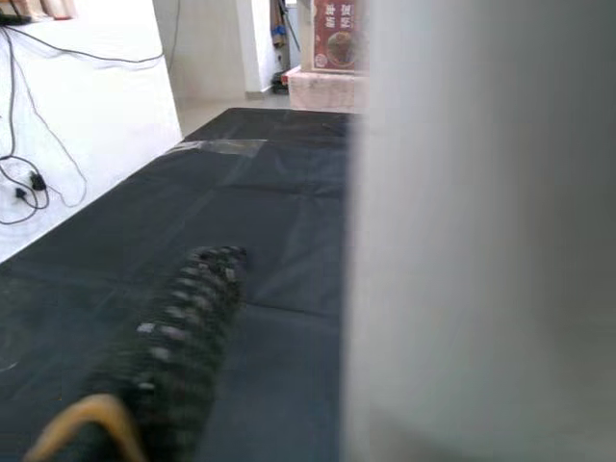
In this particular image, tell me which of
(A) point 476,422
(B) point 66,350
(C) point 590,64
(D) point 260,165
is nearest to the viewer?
(C) point 590,64

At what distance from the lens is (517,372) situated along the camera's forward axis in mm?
58

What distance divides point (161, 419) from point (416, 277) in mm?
47

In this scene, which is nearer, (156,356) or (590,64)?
(590,64)

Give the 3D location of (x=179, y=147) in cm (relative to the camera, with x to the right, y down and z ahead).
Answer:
(-17.8, -10.4, 51.9)

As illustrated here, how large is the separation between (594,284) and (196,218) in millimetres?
342

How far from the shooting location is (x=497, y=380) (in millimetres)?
60

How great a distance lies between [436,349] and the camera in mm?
62

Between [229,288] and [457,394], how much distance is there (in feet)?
0.16

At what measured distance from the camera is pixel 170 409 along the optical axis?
64 mm

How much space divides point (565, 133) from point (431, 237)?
0.02 m

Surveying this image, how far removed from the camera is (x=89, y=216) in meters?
0.38

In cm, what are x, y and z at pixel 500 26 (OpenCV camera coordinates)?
(2.3, -2.4, 4.7)

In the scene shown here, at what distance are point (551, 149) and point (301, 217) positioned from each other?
1.004 ft

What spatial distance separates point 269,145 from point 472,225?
0.47 m

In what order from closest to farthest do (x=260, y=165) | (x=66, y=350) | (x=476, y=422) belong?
(x=476, y=422) < (x=66, y=350) < (x=260, y=165)

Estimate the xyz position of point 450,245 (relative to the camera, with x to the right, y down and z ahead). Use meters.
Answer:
(0.020, 0.003, 0.056)

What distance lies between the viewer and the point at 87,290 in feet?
0.92

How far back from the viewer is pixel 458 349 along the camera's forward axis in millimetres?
60

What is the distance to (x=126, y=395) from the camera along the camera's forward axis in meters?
0.06

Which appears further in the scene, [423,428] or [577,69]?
[423,428]

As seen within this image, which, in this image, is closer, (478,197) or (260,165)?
(478,197)

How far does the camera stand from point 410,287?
62mm
